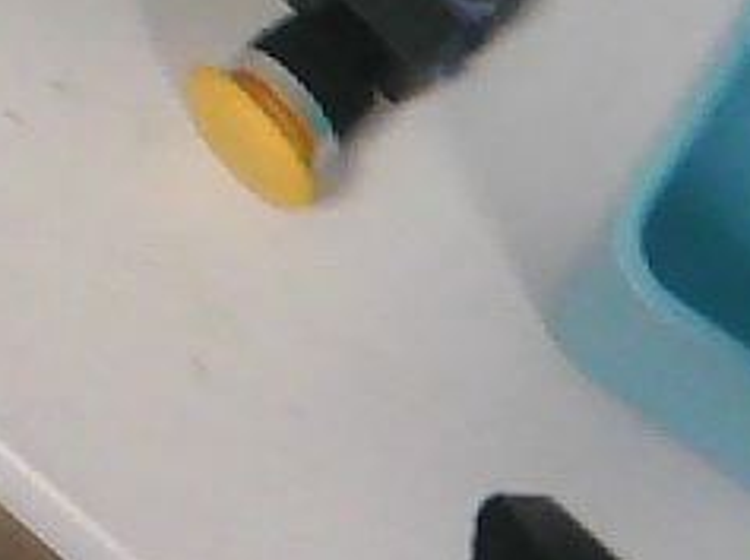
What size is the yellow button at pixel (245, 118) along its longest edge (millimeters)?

around 37 mm

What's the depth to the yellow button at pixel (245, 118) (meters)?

around 0.317 m

